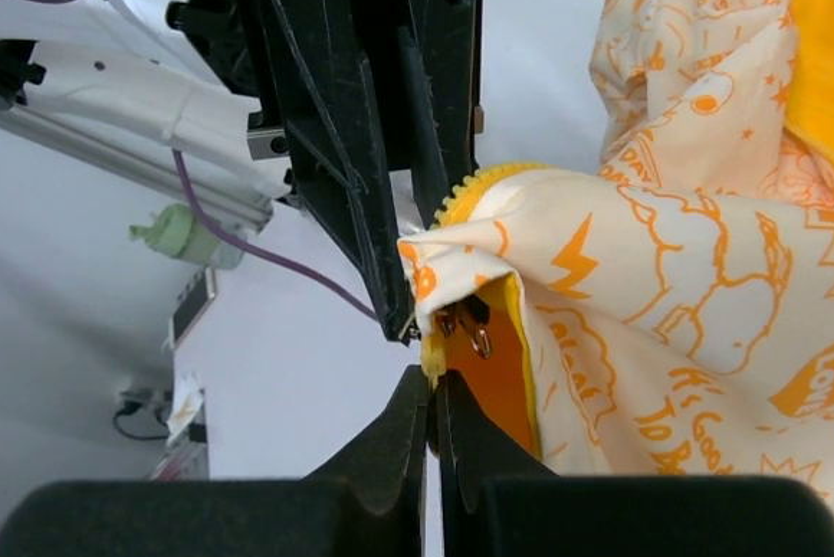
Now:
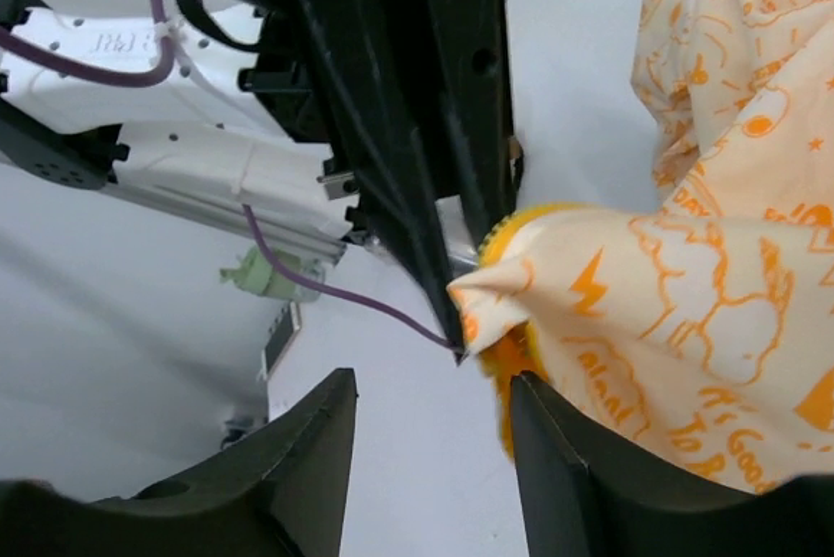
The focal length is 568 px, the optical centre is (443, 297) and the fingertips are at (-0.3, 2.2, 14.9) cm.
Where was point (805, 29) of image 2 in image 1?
[749, 28]
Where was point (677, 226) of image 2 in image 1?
[669, 195]
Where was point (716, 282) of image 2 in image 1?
[717, 260]
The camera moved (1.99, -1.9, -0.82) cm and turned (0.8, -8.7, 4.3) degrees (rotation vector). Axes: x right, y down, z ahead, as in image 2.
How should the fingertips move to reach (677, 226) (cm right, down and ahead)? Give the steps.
Same point in image 1: (669, 195)
Lens distortion: small
Corrected for the turn = (669, 195) rotated by (-0.8, 8.7, -4.3) degrees = (766, 175)
Shift in x = 766 - 677 = 89 px
Pixels from centre = 766 - 443 = 323 px
Depth = (focal length * move right - pixels from centre * move ahead) / shift = (568 * 1.99 - 323 * (-0.82)) / 89 = (1130.32 - (-264.86)) / 89 = 1395.18 / 89 = 15.7 cm
Right of the camera = (x - centre x) * depth / focal length = (677 - 443) * 15.7 / 568 = 6.5 cm
Down from the camera = (y - centre y) * depth / focal length = (226 - 297) * 15.7 / 568 = -2.0 cm
From the fingertips = (right, down, depth) - fingertips = (6.5, -2.0, 15.7) - (-0.3, 2.2, 14.9) = (6.8, -4.2, 0.8) cm
Between the fingers? no
